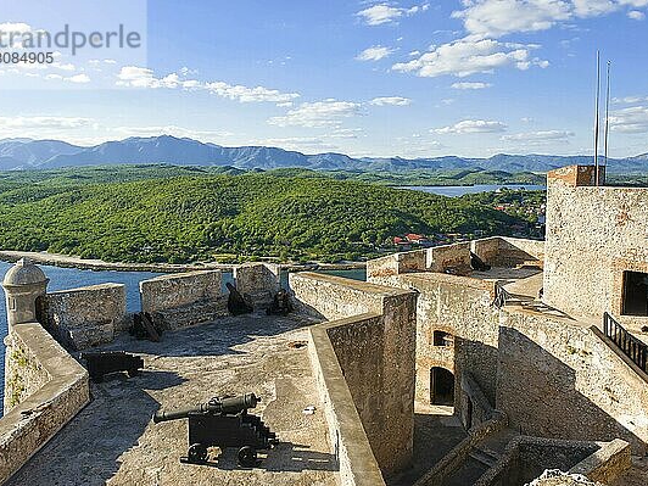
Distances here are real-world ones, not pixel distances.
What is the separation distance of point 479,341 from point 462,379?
1.29m

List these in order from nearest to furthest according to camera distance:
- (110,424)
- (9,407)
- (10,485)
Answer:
(10,485), (110,424), (9,407)

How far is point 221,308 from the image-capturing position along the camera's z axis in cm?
1228

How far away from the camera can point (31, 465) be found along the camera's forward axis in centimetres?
638

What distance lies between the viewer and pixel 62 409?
724 centimetres

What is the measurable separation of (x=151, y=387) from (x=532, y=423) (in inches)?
315

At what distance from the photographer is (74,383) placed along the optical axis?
7.59 m

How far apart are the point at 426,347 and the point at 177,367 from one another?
838 centimetres

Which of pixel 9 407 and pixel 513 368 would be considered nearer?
pixel 9 407

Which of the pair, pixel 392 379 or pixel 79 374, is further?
pixel 392 379

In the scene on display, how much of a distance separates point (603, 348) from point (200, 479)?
788cm

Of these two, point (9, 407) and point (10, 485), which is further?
point (9, 407)

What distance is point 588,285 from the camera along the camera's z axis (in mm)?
12451

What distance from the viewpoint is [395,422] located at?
10.8 meters

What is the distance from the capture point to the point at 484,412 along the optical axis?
1320 centimetres

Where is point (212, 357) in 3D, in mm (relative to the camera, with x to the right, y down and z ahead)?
(-1886, 1939, 9766)

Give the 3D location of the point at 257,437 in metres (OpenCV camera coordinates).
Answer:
(-0.73, 2.16, 6.38)

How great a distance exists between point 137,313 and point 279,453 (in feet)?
18.5

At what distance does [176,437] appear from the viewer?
274 inches

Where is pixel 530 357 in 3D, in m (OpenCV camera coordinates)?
(4.27, 2.37, 11.86)

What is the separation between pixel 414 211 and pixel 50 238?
4288cm

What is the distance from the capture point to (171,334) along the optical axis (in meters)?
11.1

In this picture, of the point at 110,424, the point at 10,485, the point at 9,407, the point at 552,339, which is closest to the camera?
the point at 10,485
